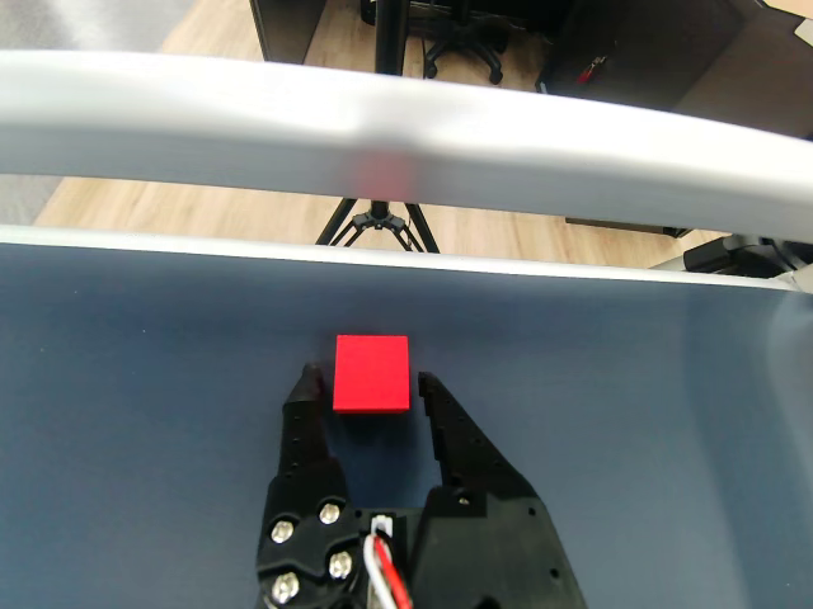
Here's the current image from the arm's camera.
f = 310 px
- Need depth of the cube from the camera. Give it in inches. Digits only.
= 5.3
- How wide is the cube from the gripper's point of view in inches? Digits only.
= 1.3
